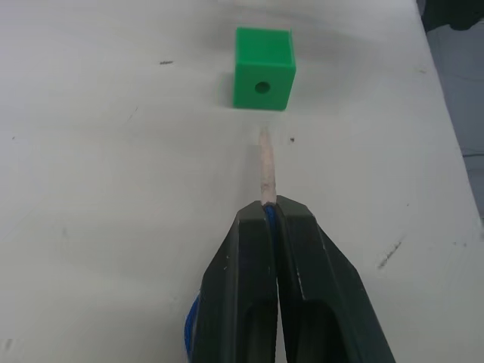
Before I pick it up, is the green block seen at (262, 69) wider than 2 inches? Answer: no
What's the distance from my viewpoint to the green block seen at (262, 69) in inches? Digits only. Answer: 5.3
